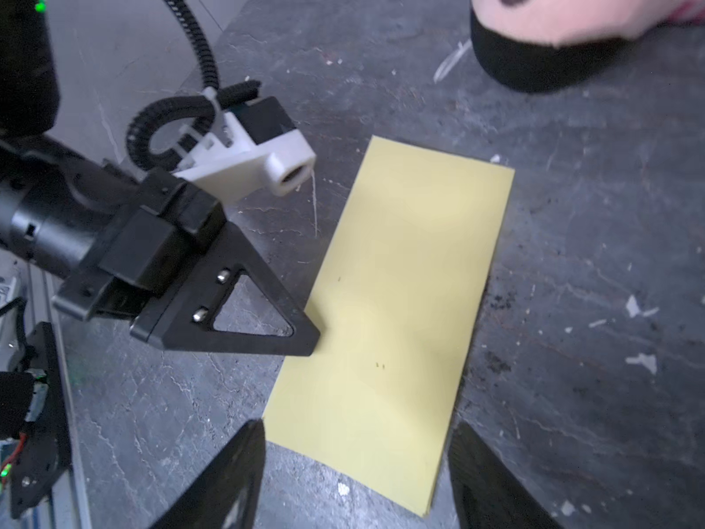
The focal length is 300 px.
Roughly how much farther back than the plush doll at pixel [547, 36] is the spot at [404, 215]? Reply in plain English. 2.6 inches farther.
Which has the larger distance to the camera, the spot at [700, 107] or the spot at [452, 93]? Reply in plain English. the spot at [452, 93]
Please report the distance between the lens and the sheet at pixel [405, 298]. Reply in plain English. Maybe 7.7 inches.
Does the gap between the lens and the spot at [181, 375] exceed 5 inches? yes
